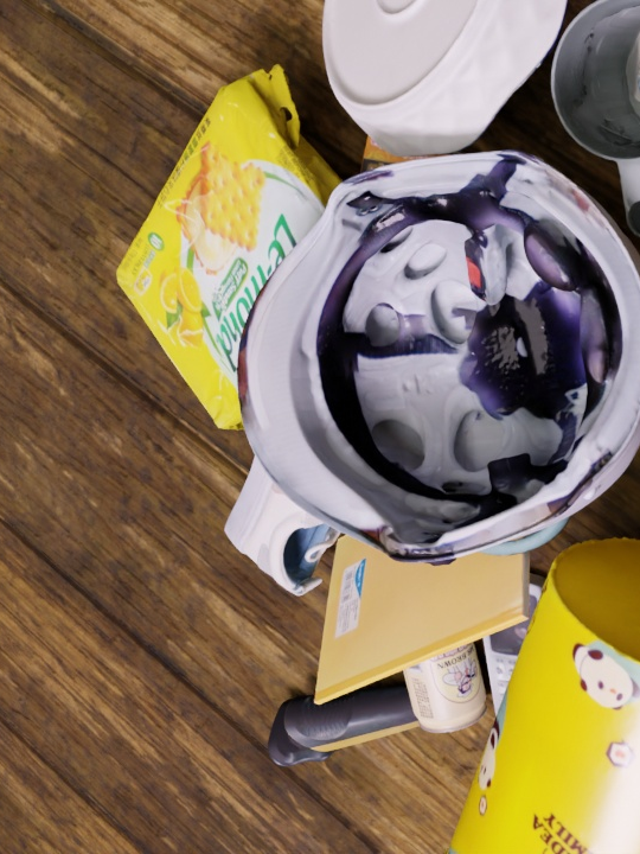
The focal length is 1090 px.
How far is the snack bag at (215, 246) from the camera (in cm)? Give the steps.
Edges: (286, 78), (173, 364)
True span: about 22.3 cm
Span in the image = sqrt((286 - 173)^2 + (364 - 78)^2) = 308 px
Depth = focal length * true span / span in the image = 1090 * 22.3 / 308 = 78.9 cm
